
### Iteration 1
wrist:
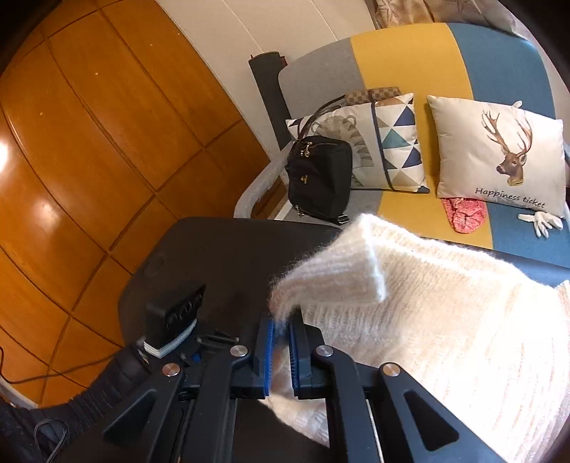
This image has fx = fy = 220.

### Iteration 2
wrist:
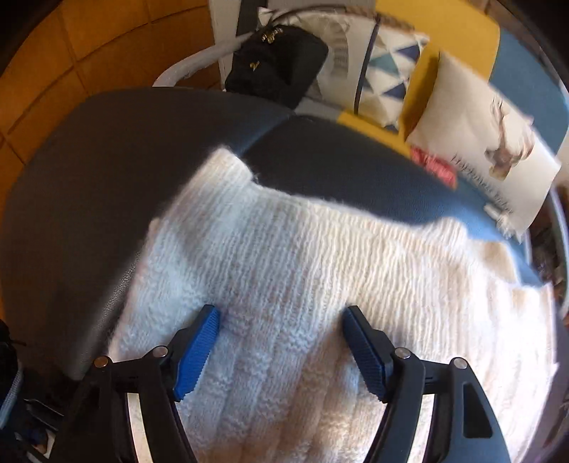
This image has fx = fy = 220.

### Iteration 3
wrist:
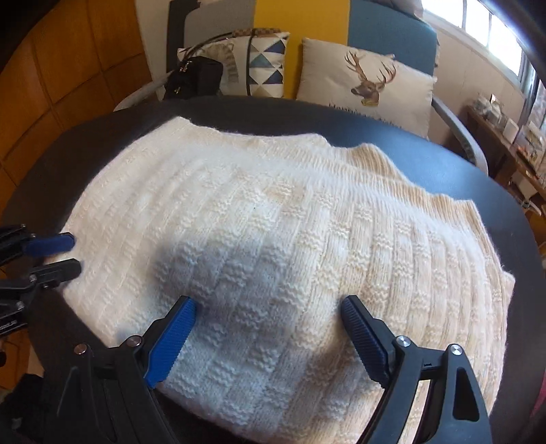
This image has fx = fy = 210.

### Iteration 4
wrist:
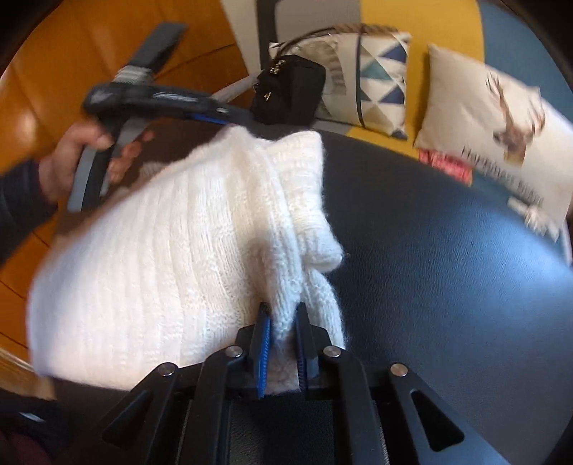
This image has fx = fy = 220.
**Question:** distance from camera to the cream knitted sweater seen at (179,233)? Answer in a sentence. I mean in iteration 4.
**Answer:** The cream knitted sweater seen at (179,233) sits about 15.5 cm away.

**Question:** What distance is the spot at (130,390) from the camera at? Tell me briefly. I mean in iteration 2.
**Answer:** 5.4 cm or so.

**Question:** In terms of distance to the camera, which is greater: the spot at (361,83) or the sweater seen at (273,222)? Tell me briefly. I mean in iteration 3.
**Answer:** The more distant is the spot at (361,83).

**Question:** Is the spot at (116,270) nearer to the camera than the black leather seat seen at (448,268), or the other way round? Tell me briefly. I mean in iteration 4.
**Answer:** The black leather seat seen at (448,268), it seems.

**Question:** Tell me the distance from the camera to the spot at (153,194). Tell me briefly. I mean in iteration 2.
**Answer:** Looks like 20.0 cm.

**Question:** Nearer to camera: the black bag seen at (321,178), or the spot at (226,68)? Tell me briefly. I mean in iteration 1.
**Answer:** Looks like the black bag seen at (321,178).

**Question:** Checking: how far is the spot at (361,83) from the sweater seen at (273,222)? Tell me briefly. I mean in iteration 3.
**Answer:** I get 67.4 cm.

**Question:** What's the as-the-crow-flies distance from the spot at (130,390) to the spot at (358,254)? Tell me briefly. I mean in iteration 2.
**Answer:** 13.6 cm or so.

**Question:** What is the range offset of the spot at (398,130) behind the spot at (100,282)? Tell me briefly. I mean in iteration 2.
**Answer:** The spot at (398,130) is farther by 33.6 cm.

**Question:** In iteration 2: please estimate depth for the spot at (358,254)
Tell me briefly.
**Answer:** Its depth is about 12.8 cm.

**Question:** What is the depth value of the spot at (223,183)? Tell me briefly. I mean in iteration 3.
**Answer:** The spot at (223,183) sits about 19.2 cm away.

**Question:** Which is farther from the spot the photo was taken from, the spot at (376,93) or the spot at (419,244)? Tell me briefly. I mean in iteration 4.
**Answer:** The spot at (376,93) is deeper.

